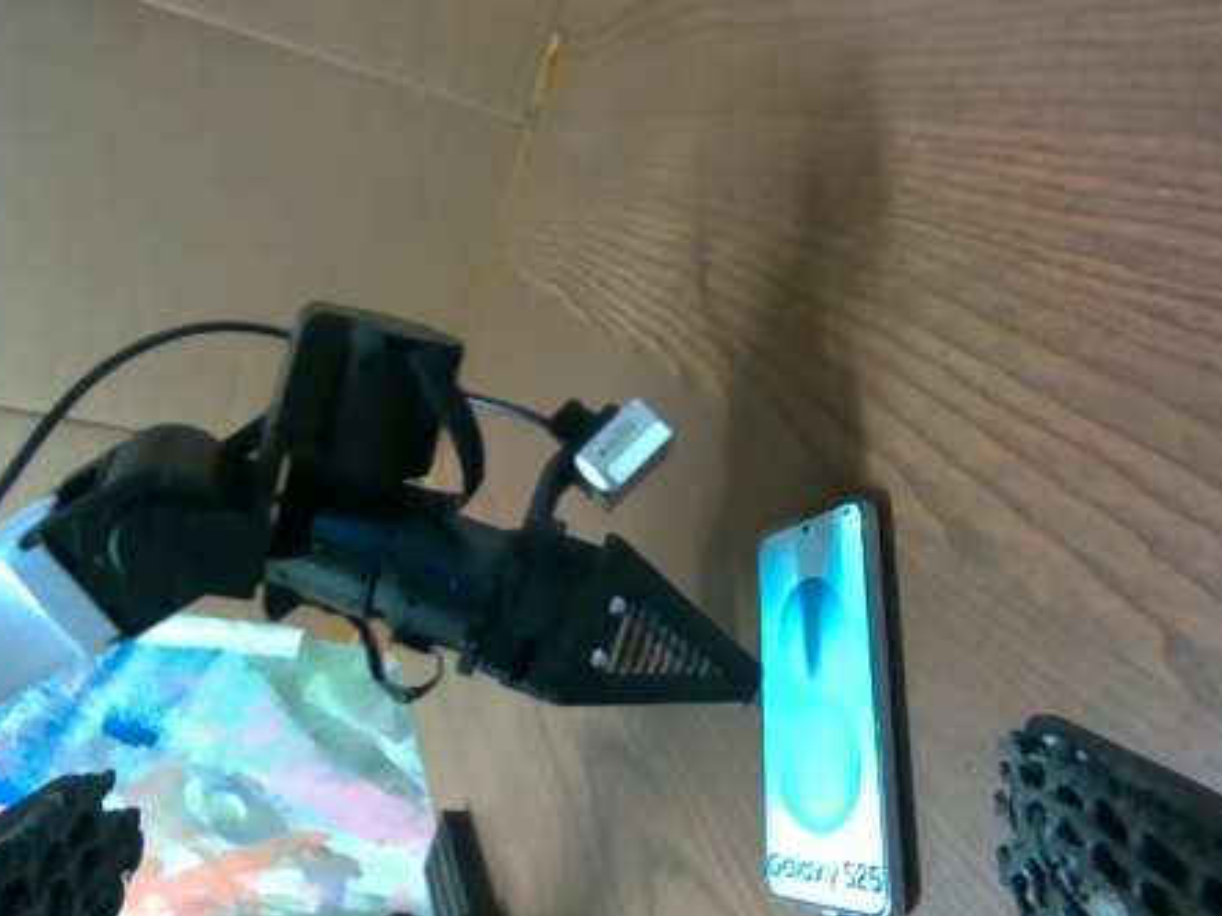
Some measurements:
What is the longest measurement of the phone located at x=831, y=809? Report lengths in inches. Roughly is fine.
6 in
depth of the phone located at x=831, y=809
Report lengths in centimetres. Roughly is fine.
32 cm
